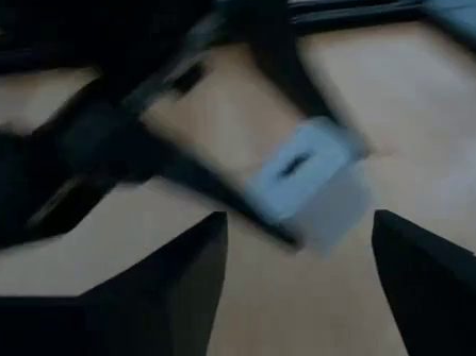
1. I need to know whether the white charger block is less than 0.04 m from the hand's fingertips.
Yes.
